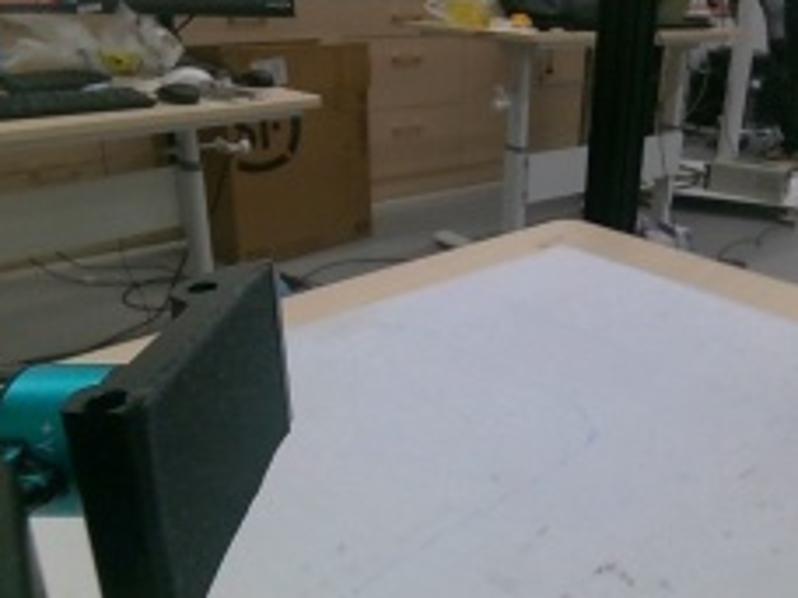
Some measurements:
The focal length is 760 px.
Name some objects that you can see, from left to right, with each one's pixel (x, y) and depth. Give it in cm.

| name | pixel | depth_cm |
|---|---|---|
| cardboard box | [302, 190] | 244.8 |
| white desk | [530, 176] | 227.9 |

